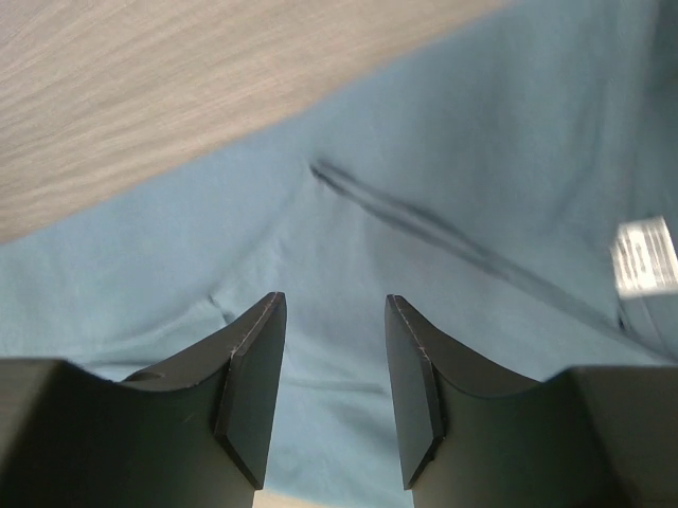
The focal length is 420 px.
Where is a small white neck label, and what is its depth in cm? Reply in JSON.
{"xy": [643, 253], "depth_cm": 16.7}
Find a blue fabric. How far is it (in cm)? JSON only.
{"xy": [491, 159], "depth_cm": 19.2}
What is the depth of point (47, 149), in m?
0.371
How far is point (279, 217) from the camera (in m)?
0.254
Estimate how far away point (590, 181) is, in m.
0.174
